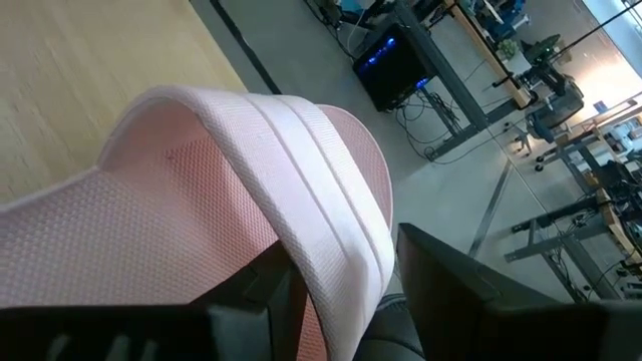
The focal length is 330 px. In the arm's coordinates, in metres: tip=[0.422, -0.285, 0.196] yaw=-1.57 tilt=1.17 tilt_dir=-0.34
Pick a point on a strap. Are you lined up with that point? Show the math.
Strap: at (321, 215)
Going straight down, the gripper lands at: (358, 236)
Gap right in the picture ≈ -0.022 m
Gap up in the picture ≈ -0.004 m
Picture right, in the arm's axes = (cos(yaw), sin(yaw)) = (cos(-1.57), sin(-1.57)) = (0.001, -1.000)
Picture up, in the arm's axes = (-sin(yaw), cos(yaw)) = (1.000, 0.001)
Move = gap right · picture right + gap up · picture up = -0.022 · (0.001, -1.000) + (-0.004) · (1.000, 0.001) = (-0.004, 0.022) m
Goal = tip + move = (0.422, -0.285) + (-0.004, 0.022) = (0.418, -0.263) m
Length of the move = √((-0.004)² + 0.022²) = 0.022 m
Lined up (within 0.02 m)? 0.022 ≥ 0.02, so no
